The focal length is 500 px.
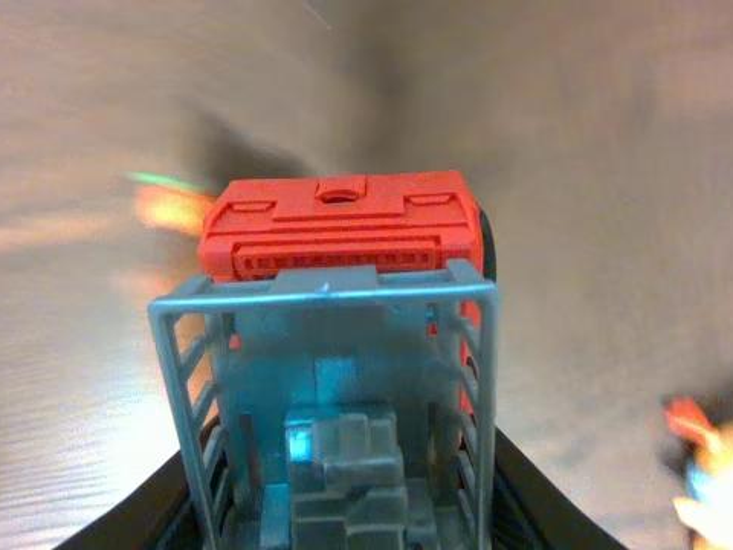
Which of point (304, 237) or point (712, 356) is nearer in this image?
point (304, 237)

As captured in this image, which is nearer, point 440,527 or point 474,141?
point 440,527

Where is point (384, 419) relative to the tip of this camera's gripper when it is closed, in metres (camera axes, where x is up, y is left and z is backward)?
(0.014, -0.006, 0.024)

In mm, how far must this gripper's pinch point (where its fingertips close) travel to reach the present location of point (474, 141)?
200

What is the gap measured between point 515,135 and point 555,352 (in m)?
0.12

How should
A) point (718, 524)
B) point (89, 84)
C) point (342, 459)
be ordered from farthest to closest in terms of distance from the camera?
1. point (718, 524)
2. point (89, 84)
3. point (342, 459)

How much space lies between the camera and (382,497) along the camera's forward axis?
0.07 meters

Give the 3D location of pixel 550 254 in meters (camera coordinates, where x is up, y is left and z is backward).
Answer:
(0.011, -0.096, -0.264)

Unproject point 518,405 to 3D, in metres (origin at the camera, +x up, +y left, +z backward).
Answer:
(-0.071, -0.083, -0.274)

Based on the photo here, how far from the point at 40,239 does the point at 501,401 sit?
0.26 meters

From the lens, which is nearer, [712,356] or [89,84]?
[89,84]

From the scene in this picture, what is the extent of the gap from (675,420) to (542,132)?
17.1cm

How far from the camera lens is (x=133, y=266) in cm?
26.0

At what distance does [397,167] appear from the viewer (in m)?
0.26

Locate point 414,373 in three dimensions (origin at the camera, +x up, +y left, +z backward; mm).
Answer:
(-14, -7, -72)

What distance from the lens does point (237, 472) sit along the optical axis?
7.6 cm

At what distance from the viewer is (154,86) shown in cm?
24.8

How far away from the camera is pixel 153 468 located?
0.28 meters

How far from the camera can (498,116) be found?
25.4cm

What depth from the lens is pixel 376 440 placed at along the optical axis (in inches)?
2.67

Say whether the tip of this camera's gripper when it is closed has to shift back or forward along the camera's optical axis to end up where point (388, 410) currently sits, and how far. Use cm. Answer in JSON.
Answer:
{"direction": "back", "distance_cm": 2.2}

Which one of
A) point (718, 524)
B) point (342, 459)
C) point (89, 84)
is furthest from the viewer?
point (718, 524)

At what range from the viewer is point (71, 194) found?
254mm

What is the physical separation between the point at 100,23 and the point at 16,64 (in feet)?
0.16

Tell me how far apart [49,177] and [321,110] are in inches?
5.82

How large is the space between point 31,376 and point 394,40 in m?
0.27

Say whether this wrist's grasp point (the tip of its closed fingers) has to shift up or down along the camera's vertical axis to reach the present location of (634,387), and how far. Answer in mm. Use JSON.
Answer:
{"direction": "down", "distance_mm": 27}
